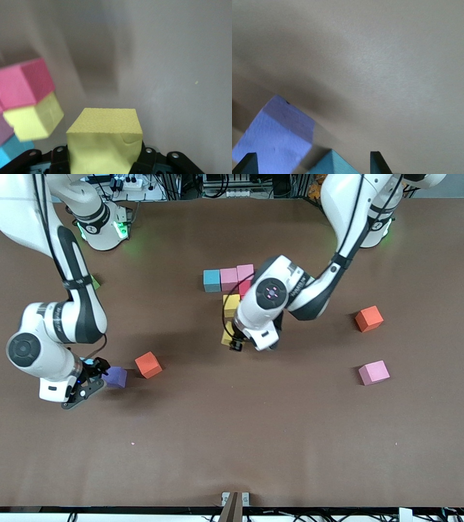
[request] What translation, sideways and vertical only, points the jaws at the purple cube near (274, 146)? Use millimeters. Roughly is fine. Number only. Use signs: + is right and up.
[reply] (-38, 2)
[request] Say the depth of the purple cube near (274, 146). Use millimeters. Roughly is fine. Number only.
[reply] 175
